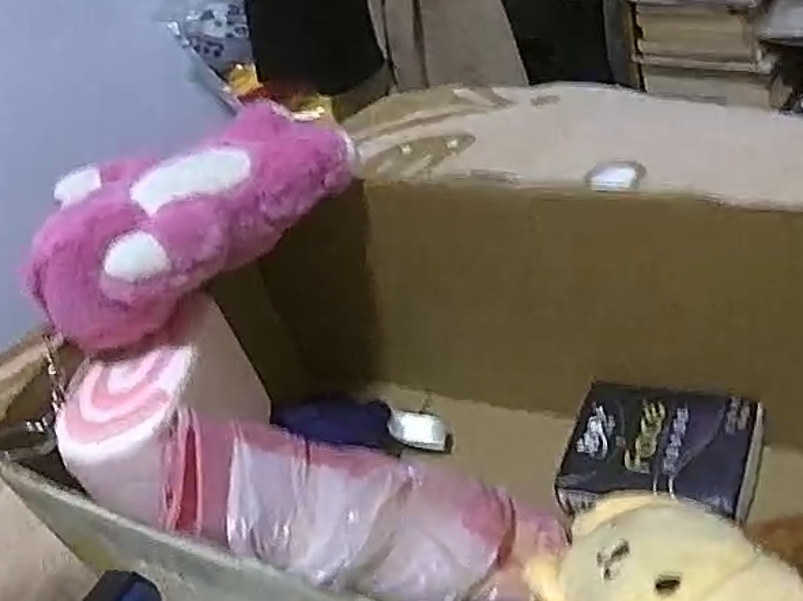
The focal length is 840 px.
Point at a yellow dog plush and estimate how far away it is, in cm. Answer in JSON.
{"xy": [687, 597], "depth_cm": 18.6}
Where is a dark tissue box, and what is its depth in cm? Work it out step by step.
Pixel: (660, 448)
Edges: (565, 448), (755, 464)
Span in the image = sqrt((755 - 565)^2 + (464 - 448)^2) = 191 px
Physical span: about 6.6 cm
Distance from the camera = focal length * physical span / span in the image = 840 * 6.6 / 191 = 29.0 cm
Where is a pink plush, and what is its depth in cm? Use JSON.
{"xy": [177, 223], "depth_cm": 23.3}
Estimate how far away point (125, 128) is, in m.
1.192
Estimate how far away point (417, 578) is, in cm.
22.6
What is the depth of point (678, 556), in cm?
20.1
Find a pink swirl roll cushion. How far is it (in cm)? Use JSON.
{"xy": [129, 420], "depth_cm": 22.3}
